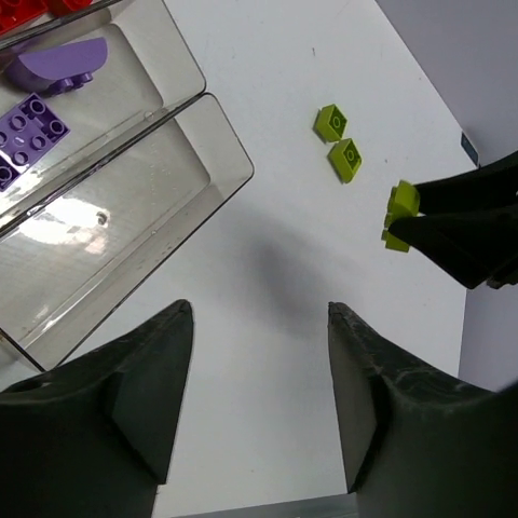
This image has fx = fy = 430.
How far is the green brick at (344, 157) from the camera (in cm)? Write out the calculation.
Actual size ≈ 4.5 cm
Edge pixels: (338, 144), (354, 176)
Apparent size = √((354 − 338)² + (176 − 144)²) = 36 px
Depth = focal length × actual size / apparent size = 430 × 4.5 / 36 = 53.8 cm
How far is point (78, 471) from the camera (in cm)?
6.6
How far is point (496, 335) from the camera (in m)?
0.88
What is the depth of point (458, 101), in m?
0.81
